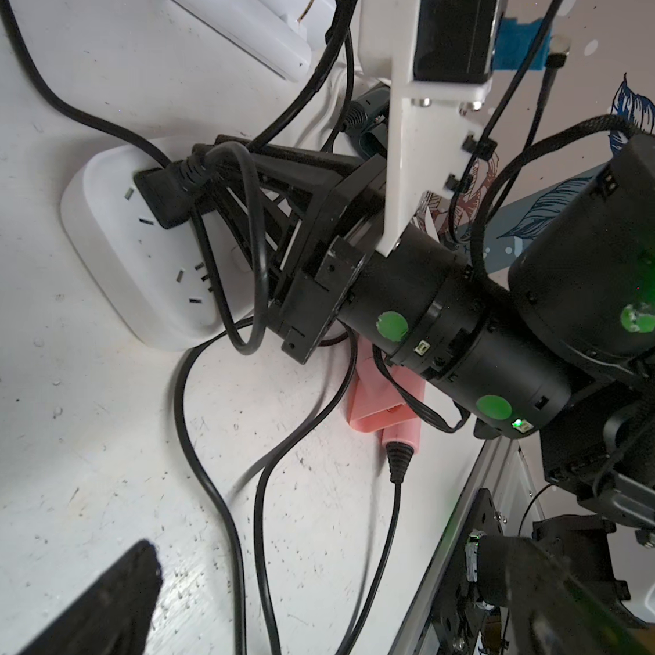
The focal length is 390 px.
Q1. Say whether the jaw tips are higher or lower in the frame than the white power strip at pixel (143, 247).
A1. The jaw tips are lower in the frame.

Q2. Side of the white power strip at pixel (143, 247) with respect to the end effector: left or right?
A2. Left!

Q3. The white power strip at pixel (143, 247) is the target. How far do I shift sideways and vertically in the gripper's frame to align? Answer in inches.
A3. Go 3.5 inches to the left and 1.5 inches up.

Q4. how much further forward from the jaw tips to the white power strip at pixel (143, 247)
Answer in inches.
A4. 4.7 inches along the approach axis.

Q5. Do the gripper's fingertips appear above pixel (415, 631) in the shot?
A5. Yes.

